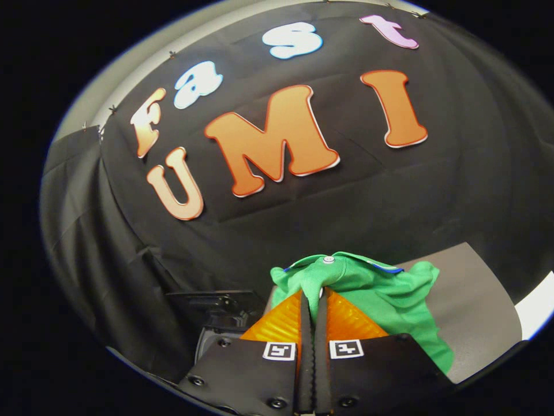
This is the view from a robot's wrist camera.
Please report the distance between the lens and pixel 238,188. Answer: I'd estimate 51.3 cm.
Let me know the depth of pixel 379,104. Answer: It's roughly 32.9 cm from the lens.
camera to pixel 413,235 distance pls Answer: Maybe 43.8 cm.
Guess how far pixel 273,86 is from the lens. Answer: It's roughly 37.2 cm from the lens.
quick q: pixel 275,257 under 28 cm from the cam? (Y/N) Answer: N
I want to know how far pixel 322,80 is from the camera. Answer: The camera is 33.6 cm from pixel 322,80.
